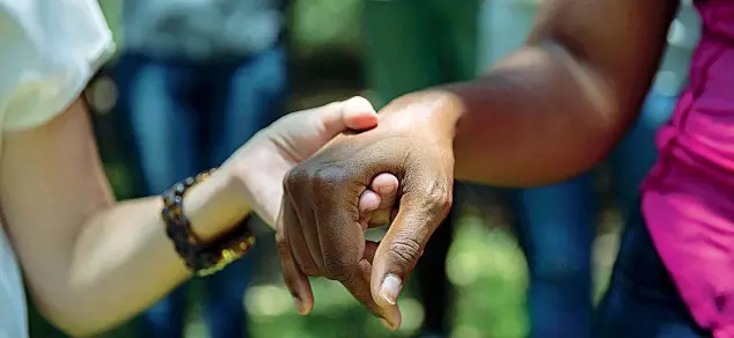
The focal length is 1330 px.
How wide is the brown beaded bracelet at (192, 242), so I know how far to open the claw (millimeters)? A rough figure will do. Just the number.
Answer: 65
